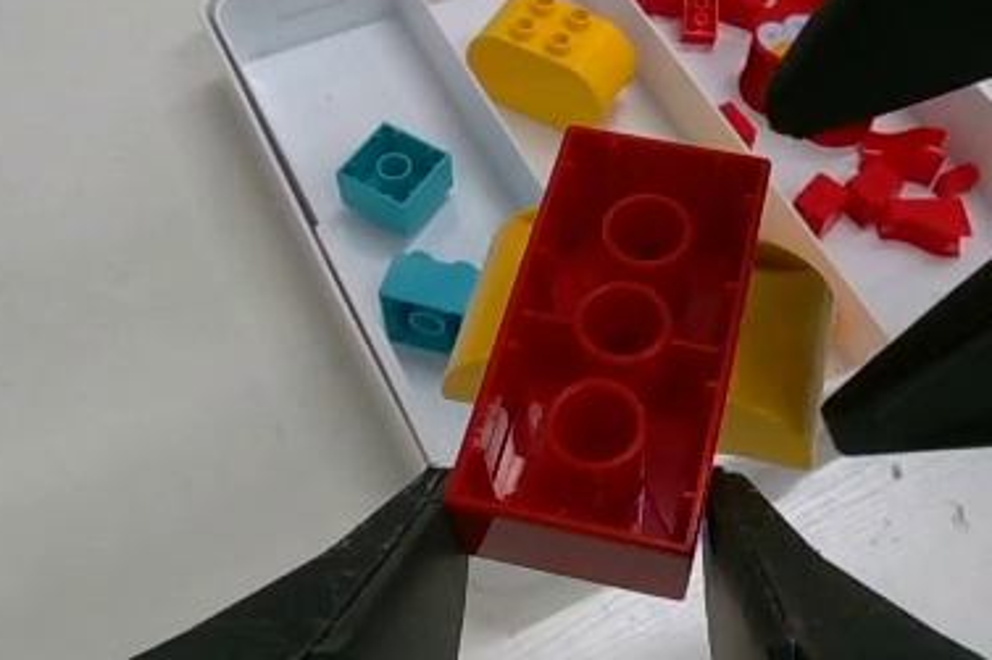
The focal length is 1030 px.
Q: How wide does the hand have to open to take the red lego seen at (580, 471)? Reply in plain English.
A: Around 3.1 cm across.
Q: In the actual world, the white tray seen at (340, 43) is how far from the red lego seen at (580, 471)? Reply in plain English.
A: That's roughly 37.5 cm.
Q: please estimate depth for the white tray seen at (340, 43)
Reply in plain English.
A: I'd say 44.7 cm.
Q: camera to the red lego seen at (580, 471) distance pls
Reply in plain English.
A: It's about 12.8 cm away.
